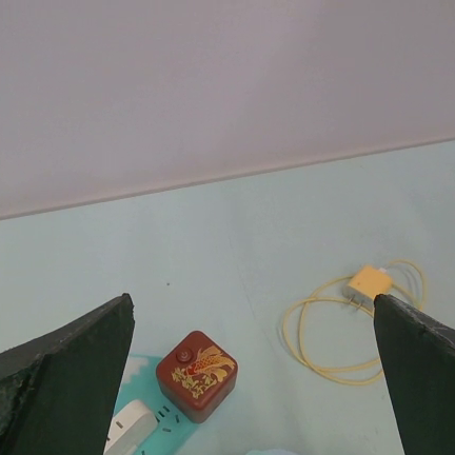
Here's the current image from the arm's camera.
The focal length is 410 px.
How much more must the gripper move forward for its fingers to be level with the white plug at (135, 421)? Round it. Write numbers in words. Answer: three centimetres
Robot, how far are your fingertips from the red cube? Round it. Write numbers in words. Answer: twenty-three centimetres
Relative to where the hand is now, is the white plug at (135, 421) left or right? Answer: left
